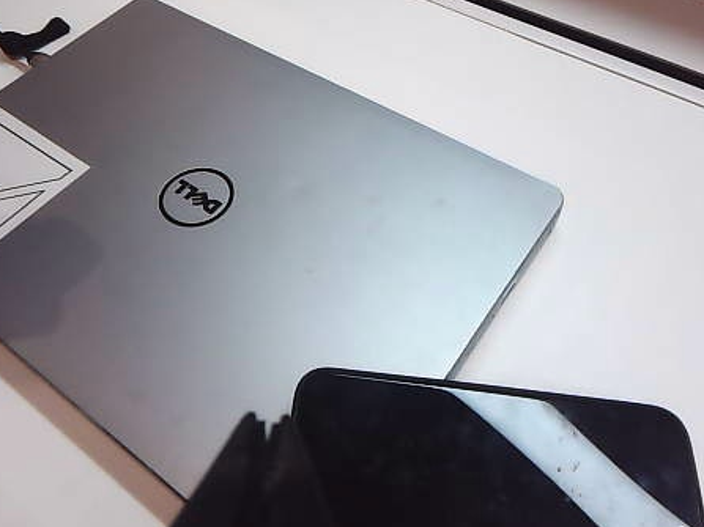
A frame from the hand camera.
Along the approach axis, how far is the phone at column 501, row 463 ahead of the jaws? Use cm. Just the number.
11.9
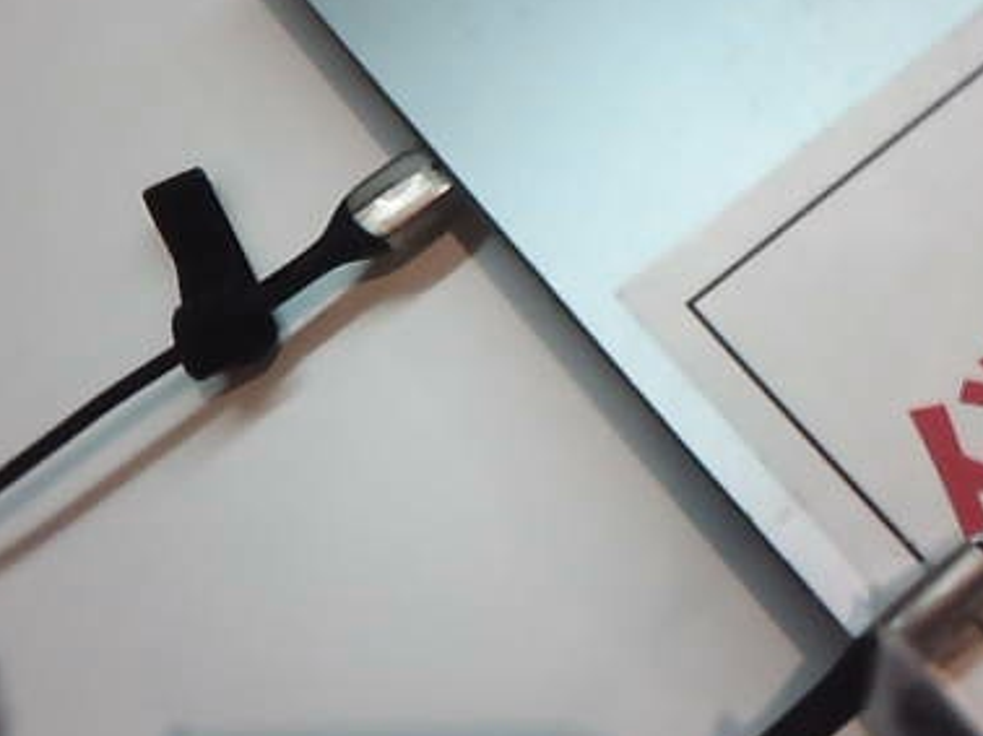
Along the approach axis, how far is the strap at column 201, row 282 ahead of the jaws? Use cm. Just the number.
12.4
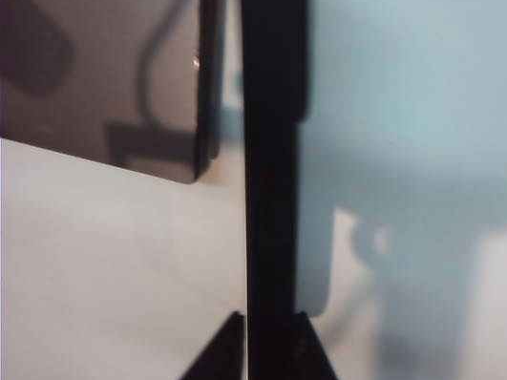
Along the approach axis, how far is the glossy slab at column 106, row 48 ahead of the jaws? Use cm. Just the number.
7.7
